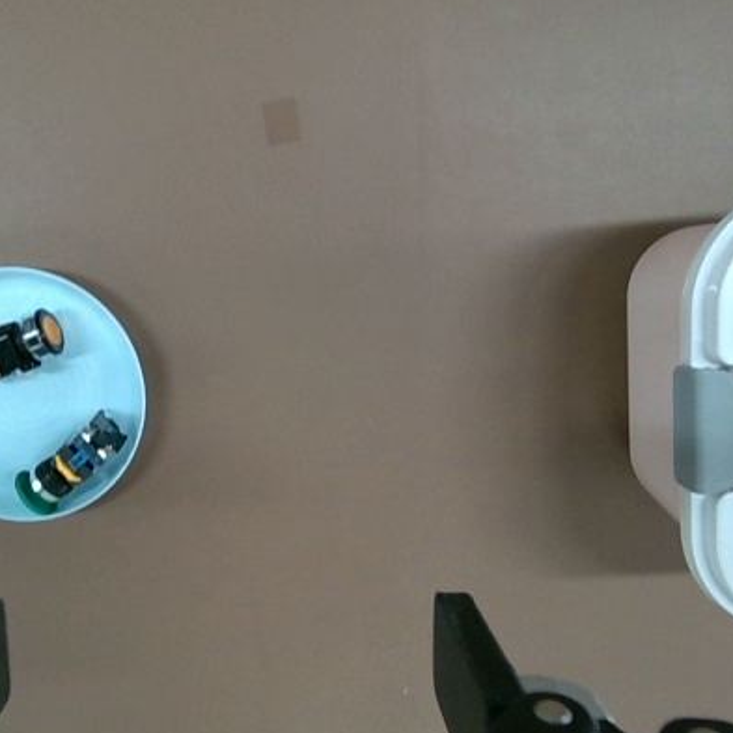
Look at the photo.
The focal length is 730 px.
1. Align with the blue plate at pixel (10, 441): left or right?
left
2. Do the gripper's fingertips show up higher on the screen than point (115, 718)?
yes
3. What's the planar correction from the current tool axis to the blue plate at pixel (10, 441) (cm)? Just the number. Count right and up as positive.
(-18.4, -4.8)
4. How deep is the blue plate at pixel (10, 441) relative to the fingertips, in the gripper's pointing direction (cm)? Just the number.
36.9
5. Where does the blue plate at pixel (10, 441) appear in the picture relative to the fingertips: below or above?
above
